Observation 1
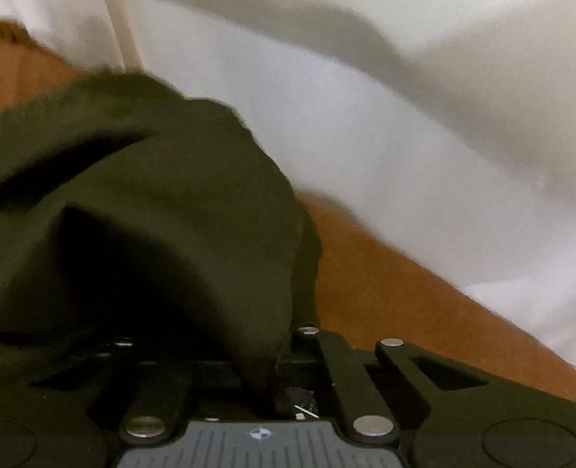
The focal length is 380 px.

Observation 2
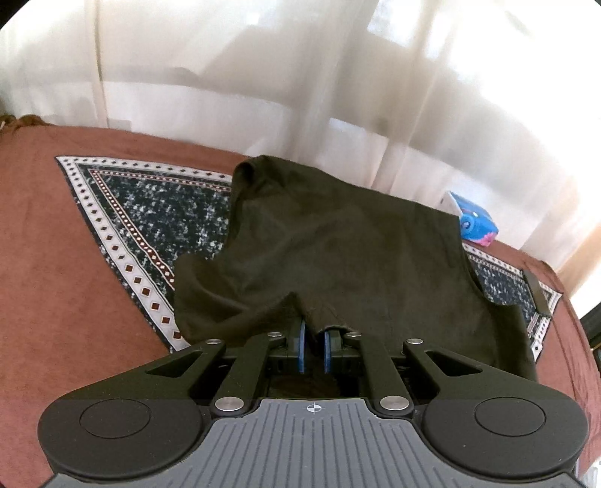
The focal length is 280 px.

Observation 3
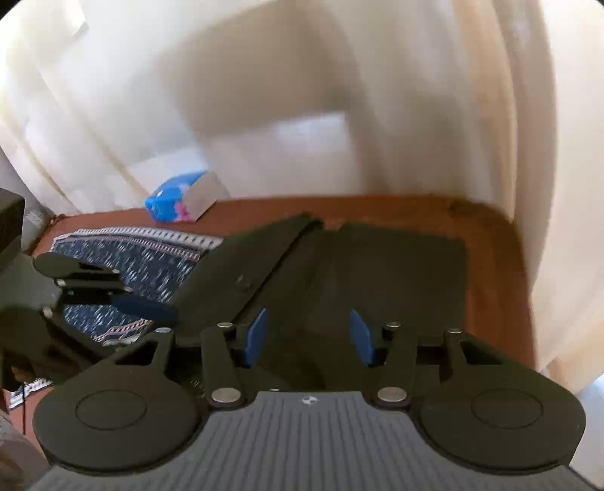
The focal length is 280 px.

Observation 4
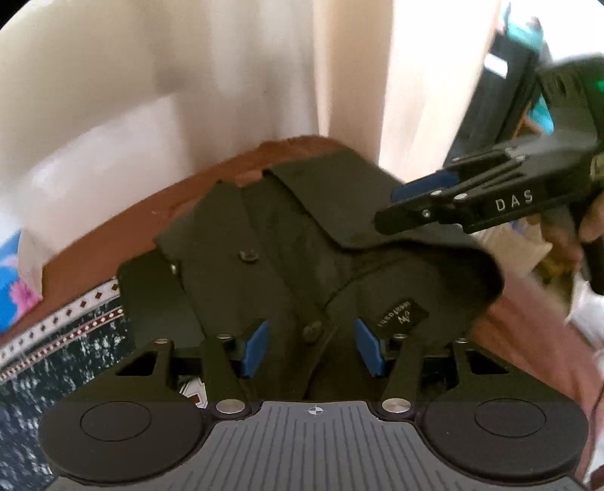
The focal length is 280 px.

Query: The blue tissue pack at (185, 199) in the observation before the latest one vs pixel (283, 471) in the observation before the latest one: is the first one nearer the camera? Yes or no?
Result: No.
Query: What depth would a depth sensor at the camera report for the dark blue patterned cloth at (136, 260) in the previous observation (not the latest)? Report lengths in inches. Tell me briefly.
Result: Looks like 18.2 in.
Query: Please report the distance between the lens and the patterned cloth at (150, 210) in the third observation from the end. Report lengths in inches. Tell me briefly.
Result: About 12.9 in.
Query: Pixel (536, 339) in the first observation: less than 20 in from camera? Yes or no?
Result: Yes.
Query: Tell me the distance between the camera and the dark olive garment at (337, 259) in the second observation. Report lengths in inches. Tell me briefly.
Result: 13.8 in from the camera.
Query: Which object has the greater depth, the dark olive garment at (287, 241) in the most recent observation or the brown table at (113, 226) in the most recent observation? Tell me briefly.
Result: The brown table lies farther out.
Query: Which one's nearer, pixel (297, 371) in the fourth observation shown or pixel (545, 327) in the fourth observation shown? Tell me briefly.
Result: Pixel (297, 371) in the fourth observation shown is in front.
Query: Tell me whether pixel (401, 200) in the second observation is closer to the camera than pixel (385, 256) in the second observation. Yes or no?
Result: No.
